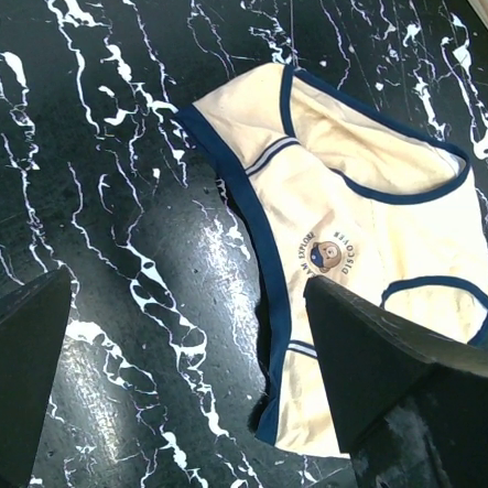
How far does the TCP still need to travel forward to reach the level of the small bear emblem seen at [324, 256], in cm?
9.9 centimetres

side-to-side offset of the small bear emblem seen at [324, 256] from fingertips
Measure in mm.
92 millimetres to the right

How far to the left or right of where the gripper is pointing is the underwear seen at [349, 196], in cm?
11.0 centimetres to the right

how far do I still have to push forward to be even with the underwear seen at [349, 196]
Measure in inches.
5.2 inches

